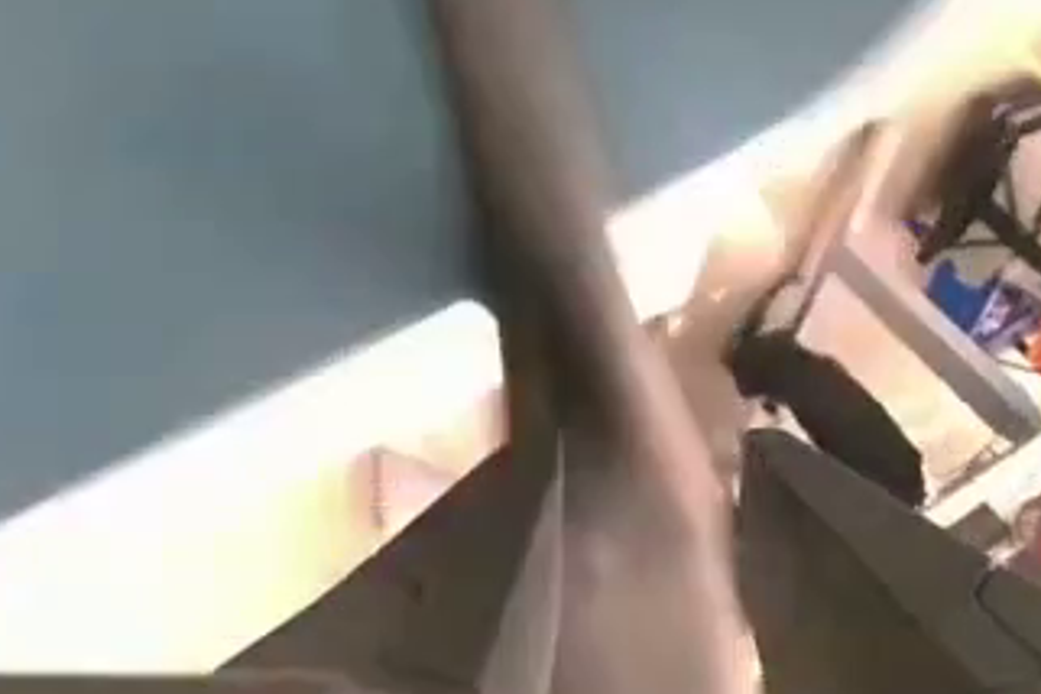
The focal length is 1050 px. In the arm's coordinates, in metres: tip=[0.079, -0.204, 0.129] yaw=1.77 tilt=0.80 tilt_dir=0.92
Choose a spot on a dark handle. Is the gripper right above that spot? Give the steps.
Dark handle: at (517, 189)
Where the gripper would land: (508, 268)
Offset right in the picture ≈ 0.005 m
Offset up in the picture ≈ 0.005 m
Picture right, in the arm's axes = (cos(yaw), sin(yaw)) = (cos(1.77), sin(1.77)) = (-0.198, 0.980)
Picture up, in the arm's axes = (-sin(yaw), cos(yaw)) = (-0.980, -0.198)
Move = offset right · picture right + offset up · picture up = 0.005 · (-0.198, 0.980) + 0.005 · (-0.980, -0.198) = (-0.006, 0.004) m
New position = tip + move = (0.079, -0.204) + (-0.006, 0.004) = (0.073, -0.200) m
Length of the move = √((-0.006)² + 0.004²) = 0.007 m
Lined up (within 0.02 m)? 0.007 < 0.02, so yes
